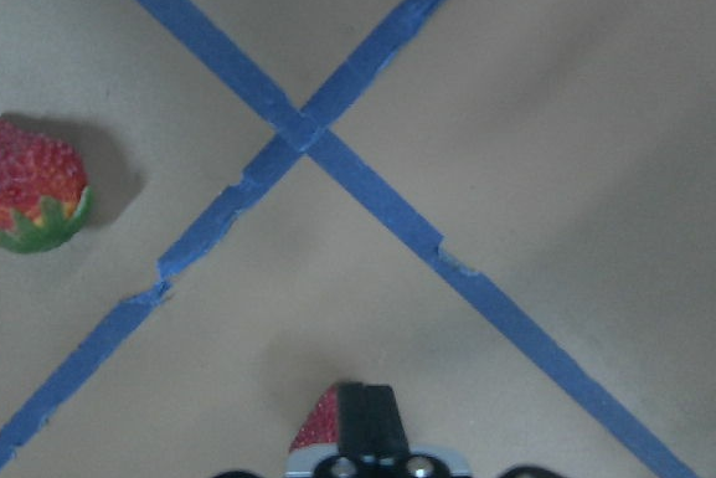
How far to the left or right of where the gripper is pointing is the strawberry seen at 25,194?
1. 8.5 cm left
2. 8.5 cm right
1

